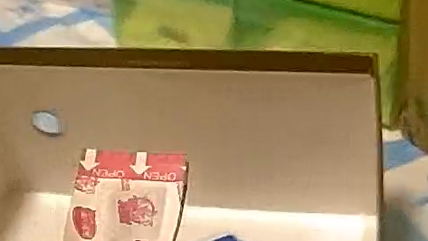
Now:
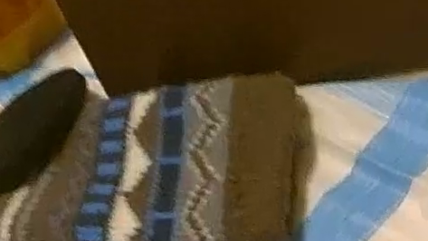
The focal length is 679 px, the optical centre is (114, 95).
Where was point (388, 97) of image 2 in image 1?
out of view
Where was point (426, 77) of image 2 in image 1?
out of view
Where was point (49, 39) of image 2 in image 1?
out of view
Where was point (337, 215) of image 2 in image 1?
out of view
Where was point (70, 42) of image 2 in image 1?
out of view
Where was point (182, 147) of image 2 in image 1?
out of view
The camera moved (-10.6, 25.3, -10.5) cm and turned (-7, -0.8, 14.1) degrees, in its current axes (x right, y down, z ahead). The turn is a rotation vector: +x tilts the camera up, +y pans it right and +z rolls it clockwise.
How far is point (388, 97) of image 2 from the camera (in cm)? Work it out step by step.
Same point in image 1: out of view, so can't triangulate
Estimated depth ~ 29.2 cm
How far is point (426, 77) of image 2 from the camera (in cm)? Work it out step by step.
Same point in image 1: out of view, so can't triangulate
Estimated depth ~ 29.0 cm
